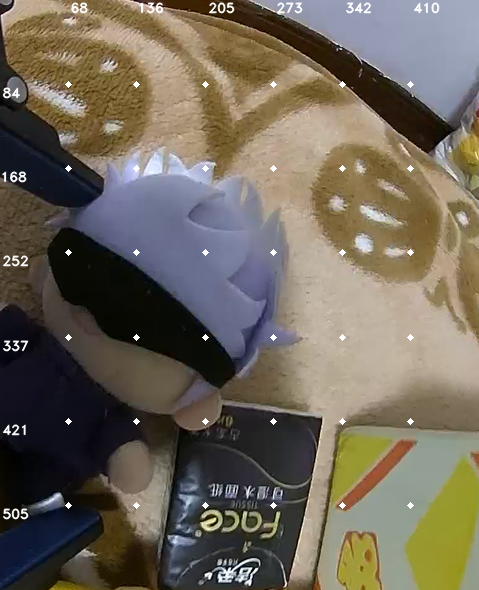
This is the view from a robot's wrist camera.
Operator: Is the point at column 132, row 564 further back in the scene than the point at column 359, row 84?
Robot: no
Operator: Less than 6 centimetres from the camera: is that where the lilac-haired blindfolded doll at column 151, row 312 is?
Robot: no
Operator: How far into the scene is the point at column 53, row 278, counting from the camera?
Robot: About 9.4 centimetres from the camera.
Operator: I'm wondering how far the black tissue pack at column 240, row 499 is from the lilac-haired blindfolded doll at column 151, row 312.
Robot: I get 6.3 centimetres.
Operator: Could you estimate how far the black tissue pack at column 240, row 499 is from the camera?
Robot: Estimated at 10.3 centimetres.
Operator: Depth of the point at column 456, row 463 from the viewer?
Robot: Somewhere near 8.9 centimetres.
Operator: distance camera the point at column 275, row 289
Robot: Approximately 9.9 centimetres.
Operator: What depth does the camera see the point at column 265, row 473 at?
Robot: Depth: 10.8 centimetres.
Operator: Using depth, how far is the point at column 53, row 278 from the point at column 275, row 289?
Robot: That's roughly 5.8 centimetres.
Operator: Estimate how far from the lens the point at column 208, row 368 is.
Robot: That's 9.0 centimetres.
